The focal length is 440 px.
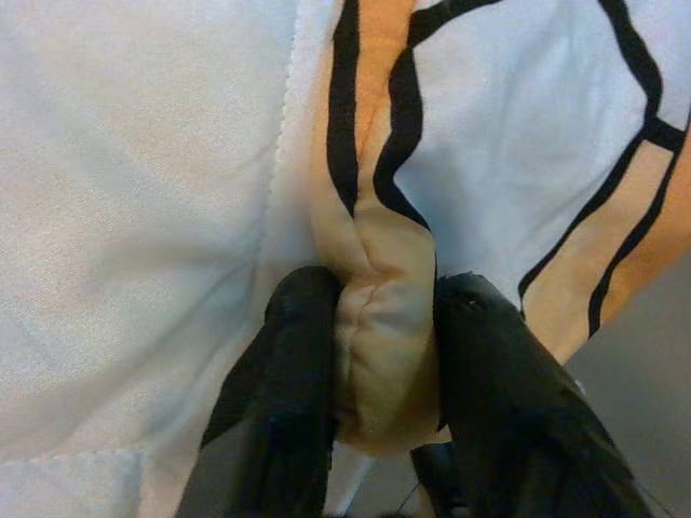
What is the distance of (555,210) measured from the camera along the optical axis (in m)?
0.12

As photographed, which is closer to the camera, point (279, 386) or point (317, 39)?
point (279, 386)

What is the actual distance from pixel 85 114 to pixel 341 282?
54 mm

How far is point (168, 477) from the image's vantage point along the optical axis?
0.321 ft

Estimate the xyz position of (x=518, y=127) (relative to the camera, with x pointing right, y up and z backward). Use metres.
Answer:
(0.039, 0.030, -0.099)

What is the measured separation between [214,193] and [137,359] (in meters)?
0.04

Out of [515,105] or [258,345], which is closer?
[258,345]

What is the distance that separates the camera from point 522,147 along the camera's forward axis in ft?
0.33

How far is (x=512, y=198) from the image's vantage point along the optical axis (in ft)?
0.35

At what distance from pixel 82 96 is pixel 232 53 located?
0.03 metres

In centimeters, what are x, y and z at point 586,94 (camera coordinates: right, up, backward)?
(6.0, 4.2, -10.8)

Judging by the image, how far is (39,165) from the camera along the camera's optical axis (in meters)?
0.07

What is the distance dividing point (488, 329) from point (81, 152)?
0.08 m

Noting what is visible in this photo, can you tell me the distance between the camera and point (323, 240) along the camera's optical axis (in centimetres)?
8.8

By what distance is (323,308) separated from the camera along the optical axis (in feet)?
0.26

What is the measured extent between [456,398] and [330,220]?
40 mm

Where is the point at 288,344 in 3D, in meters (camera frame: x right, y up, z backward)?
(-0.009, -0.013, -0.068)

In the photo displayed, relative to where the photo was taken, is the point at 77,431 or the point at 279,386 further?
the point at 77,431

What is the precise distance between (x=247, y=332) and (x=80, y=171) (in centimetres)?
4.5

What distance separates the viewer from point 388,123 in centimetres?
8.2

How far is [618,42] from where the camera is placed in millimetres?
108
